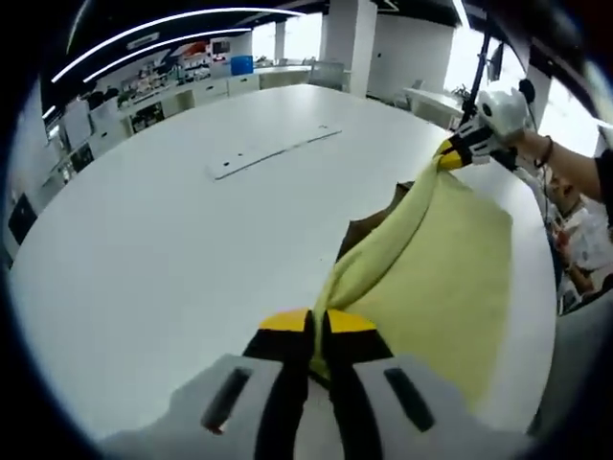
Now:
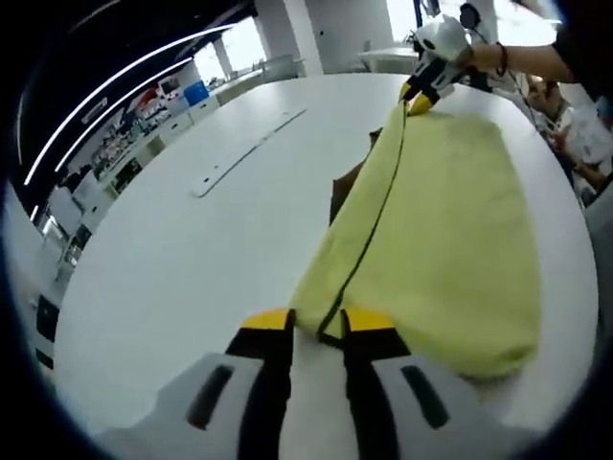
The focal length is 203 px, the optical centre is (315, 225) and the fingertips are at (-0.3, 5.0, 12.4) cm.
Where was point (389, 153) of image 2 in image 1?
[414, 213]
